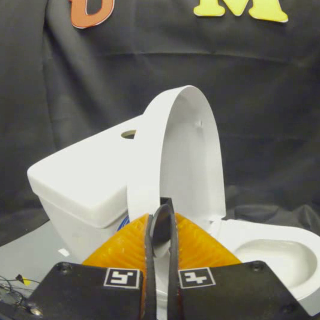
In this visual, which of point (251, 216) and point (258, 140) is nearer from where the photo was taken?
point (258, 140)

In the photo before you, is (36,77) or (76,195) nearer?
(76,195)

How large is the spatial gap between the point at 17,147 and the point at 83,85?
0.557 m

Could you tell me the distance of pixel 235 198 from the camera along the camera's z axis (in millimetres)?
1097

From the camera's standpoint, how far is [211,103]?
0.836 meters

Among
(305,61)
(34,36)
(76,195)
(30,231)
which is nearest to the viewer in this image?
(76,195)

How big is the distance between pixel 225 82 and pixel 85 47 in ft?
2.590

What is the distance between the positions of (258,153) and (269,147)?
0.070m

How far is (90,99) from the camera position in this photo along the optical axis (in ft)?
3.236

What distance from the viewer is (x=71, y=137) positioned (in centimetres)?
112.9

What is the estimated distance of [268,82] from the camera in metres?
0.679

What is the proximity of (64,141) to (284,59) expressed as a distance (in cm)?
131.4

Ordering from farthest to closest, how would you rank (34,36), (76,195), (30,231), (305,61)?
(30,231), (34,36), (305,61), (76,195)

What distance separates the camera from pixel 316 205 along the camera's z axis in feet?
2.787

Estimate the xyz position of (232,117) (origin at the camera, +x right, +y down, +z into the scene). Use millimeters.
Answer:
(336, -222, 837)

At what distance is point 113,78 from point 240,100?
0.662 m

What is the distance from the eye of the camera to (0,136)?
0.753 m

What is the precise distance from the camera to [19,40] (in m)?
0.600

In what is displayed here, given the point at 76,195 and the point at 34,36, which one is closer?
the point at 76,195

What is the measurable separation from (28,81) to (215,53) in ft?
3.194

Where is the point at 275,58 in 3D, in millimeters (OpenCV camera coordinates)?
(492, -478, 597)

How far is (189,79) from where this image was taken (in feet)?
2.628

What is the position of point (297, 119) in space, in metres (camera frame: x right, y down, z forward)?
(0.641, -0.199, 0.713)
